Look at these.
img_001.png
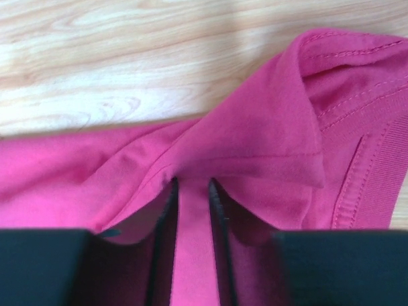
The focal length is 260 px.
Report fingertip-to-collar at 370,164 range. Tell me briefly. Around 0.093m to the collar at 370,164.
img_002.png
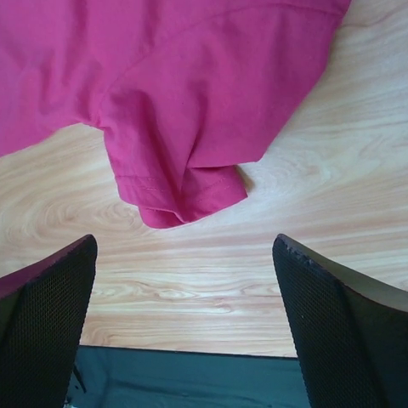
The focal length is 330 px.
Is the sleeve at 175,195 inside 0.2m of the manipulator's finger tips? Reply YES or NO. YES
